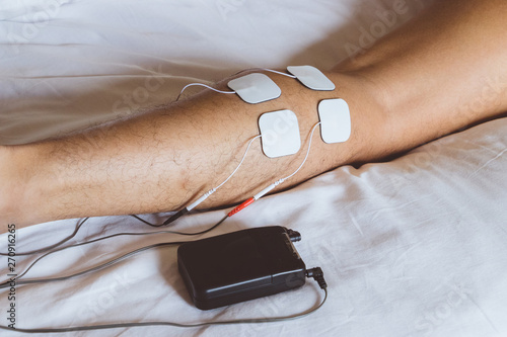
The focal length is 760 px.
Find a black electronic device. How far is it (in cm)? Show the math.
Position in the image: (240, 266)
Endpoints: (182, 275), (299, 256)
Apparent span = sqrt((299 - 182)^2 + (275 - 256)^2) = 119 px
Physical span ≈ 9.0 cm
Depth = focal length * physical span / apparent span = 760 * 9.0 / 119 = 57.5 cm
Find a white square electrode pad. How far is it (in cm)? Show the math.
Position in the image: (256, 88)
Endpoints: (227, 84), (281, 91)
Apparent span = sqrt((281 - 227)^2 + (91 - 84)^2) = 54 px
Physical span ≈ 4.9 cm
Depth = focal length * physical span / apparent span = 760 * 4.9 / 54 = 69.0 cm
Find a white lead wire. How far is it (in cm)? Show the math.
Position in the image: (292, 174)
Endpoints: (257, 199), (319, 121)
Apparent span = sqrt((319 - 257)^2 + (199 - 121)^2) = 100 px
Physical span ≈ 8.8 cm
Depth = focal length * physical span / apparent span = 760 * 8.8 / 100 = 66.9 cm
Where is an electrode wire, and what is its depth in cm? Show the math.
Position in the image: (203, 196)
Endpoints: (151, 226), (261, 136)
Apparent span = sqrt((261 - 151)^2 + (226 - 136)^2) = 142 px
Physical span ≈ 12.2 cm
Depth = focal length * physical span / apparent span = 760 * 12.2 / 142 = 65.3 cm
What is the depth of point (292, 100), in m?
0.689
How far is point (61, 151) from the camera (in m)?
0.621
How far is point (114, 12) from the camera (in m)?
0.881
